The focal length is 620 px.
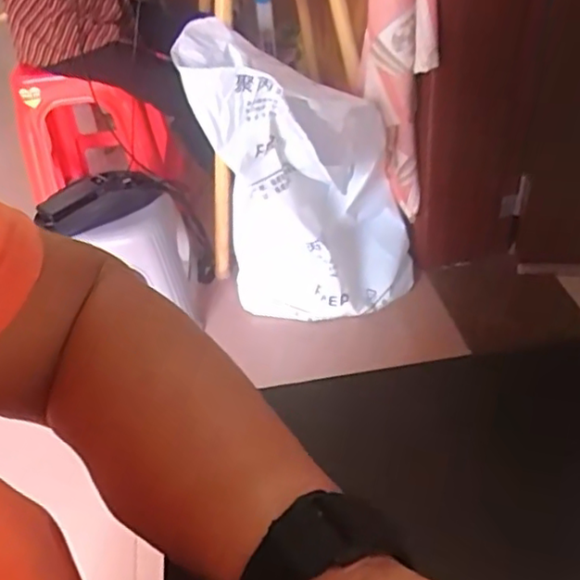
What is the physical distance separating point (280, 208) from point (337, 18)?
44.9 centimetres

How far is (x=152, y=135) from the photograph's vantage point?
1574mm

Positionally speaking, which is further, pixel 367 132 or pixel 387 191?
pixel 387 191

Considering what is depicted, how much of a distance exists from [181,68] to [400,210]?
2.181 ft

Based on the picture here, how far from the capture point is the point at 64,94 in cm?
146.7

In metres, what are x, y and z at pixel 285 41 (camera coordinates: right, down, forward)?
(-0.016, -0.983, 2.400)

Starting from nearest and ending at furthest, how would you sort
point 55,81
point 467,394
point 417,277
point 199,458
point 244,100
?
point 199,458 → point 467,394 → point 244,100 → point 55,81 → point 417,277

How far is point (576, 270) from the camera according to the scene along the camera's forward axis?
1.503 metres

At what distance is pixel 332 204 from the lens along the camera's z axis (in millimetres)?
1428

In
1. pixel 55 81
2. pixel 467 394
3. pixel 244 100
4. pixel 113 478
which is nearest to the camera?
pixel 113 478

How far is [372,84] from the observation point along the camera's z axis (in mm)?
1279

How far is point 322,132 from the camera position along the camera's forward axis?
1143mm

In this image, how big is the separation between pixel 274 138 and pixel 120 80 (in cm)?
42.7

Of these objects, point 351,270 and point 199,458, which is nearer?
point 199,458

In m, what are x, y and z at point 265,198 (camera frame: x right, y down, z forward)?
(-0.050, -0.185, 1.248)

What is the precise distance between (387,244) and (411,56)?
1.523 ft

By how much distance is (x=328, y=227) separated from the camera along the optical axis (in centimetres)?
146.6

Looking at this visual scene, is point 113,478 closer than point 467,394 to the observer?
Yes

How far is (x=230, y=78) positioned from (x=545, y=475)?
925 millimetres

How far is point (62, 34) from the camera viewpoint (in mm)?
1362

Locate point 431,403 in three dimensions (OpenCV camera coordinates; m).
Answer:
(0.082, 0.065, 0.367)

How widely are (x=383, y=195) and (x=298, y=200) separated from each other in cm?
21.6

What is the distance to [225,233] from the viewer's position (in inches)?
59.29
